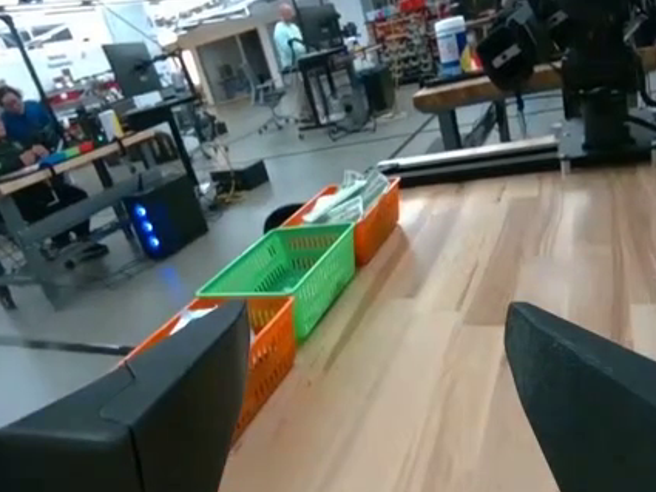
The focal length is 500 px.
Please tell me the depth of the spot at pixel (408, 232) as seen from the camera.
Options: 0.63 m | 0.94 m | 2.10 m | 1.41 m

0.63 m

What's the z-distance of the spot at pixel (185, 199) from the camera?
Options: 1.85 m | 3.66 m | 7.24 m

3.66 m

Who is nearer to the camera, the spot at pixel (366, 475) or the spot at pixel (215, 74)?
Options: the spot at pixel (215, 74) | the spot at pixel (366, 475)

the spot at pixel (366, 475)

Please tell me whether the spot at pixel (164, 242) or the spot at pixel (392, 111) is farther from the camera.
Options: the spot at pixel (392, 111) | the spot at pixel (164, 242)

the spot at pixel (392, 111)

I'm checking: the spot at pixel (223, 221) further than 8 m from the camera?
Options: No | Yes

No

